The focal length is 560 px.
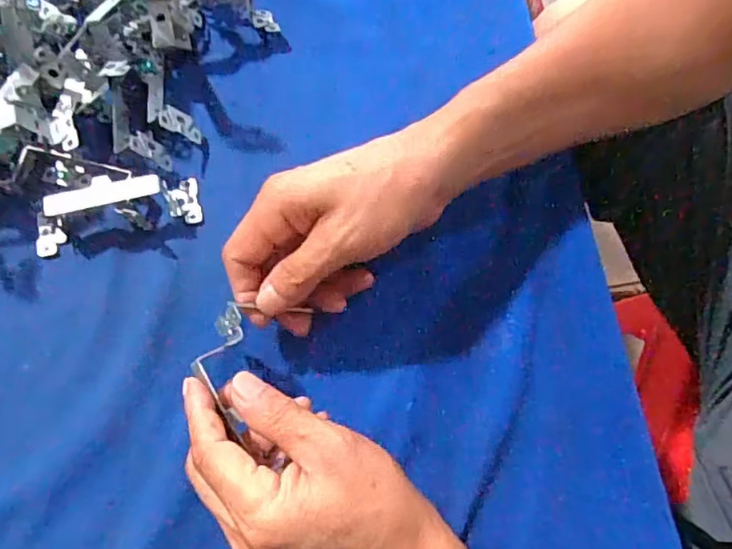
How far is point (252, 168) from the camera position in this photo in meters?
0.383

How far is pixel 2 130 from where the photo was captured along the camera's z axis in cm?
31.6

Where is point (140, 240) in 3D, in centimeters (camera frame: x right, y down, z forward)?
(-14.8, -2.2, 36.1)

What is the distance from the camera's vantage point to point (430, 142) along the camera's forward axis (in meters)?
0.297

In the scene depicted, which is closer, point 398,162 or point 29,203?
point 398,162

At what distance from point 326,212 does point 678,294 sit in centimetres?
32.2

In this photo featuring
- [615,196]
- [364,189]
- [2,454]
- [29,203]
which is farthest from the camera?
[615,196]

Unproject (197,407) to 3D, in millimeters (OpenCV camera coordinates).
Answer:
(-84, 67, 276)

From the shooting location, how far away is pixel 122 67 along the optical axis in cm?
34.8

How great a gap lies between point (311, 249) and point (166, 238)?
0.412 feet

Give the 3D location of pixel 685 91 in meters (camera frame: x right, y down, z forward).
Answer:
(0.193, -0.110, 0.346)

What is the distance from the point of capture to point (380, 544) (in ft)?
0.838

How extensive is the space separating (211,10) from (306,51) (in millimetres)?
74

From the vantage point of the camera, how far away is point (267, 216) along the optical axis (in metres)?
0.290

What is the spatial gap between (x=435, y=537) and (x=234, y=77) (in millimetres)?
326

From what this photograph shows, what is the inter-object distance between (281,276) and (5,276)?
7.51 inches

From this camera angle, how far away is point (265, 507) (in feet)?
0.796

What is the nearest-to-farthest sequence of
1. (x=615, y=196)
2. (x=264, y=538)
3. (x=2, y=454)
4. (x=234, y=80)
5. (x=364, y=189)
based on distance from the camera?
(x=264, y=538), (x=364, y=189), (x=2, y=454), (x=234, y=80), (x=615, y=196)

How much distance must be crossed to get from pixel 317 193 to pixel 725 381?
0.358m

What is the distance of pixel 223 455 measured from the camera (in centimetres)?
25.6

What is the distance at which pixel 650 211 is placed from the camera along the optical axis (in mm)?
453

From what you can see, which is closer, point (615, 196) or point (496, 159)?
point (496, 159)

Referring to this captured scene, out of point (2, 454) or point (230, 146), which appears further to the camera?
point (230, 146)
